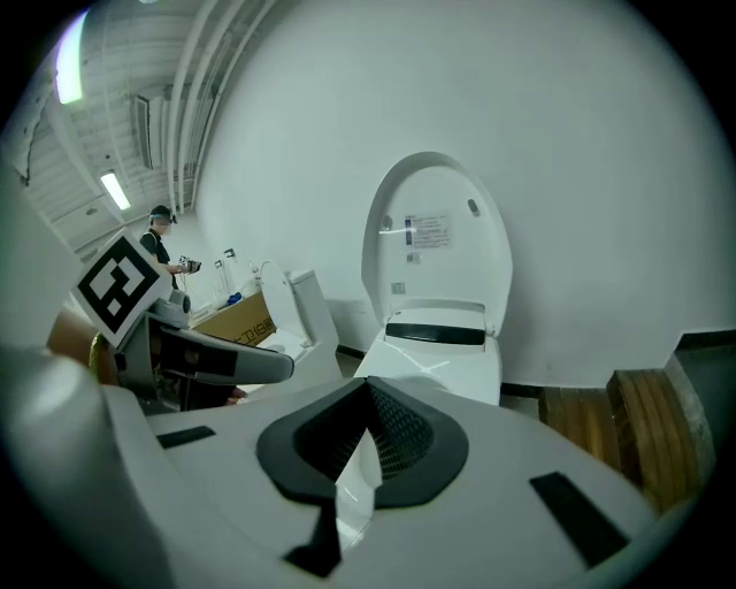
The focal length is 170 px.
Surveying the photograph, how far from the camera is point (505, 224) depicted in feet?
1.378

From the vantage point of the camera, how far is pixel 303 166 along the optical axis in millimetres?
754

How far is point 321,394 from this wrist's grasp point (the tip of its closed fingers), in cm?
2.8

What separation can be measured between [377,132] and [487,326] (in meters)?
0.748

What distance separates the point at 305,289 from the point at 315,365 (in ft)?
1.209

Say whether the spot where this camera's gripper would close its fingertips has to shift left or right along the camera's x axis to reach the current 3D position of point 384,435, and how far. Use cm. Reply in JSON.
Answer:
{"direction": "right", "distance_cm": 1.8}

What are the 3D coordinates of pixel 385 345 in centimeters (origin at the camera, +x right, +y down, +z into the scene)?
(6.4, 17.1, 54.0)

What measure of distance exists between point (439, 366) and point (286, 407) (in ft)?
1.486

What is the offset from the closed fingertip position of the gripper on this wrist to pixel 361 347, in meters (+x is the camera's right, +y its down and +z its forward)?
(-0.020, 0.309, 0.990)

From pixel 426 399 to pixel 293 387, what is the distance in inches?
31.37

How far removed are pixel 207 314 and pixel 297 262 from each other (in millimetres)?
716

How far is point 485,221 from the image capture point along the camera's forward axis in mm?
391

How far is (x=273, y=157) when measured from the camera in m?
0.844

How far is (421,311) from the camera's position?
55.2 cm

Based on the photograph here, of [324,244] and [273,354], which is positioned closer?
[273,354]

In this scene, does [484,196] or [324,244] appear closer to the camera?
[484,196]

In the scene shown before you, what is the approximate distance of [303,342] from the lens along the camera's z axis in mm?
768

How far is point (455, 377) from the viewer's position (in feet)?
1.253

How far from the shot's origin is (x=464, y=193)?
40.5cm

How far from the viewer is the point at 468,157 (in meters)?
0.395

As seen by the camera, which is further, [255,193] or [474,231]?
[255,193]

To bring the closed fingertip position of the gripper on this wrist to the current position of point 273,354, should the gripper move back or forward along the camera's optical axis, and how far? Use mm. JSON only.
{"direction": "forward", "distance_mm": 19}

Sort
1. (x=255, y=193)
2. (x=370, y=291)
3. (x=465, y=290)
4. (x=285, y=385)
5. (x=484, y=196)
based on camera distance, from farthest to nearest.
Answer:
(x=255, y=193) → (x=285, y=385) → (x=370, y=291) → (x=465, y=290) → (x=484, y=196)

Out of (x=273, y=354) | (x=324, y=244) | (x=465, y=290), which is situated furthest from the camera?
(x=324, y=244)

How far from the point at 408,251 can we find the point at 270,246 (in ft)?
3.790

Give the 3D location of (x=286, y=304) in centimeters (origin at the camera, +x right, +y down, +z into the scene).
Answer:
(-36.1, 5.4, 75.2)

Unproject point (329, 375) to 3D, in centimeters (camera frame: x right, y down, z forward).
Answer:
(-19.1, 43.9, 85.4)
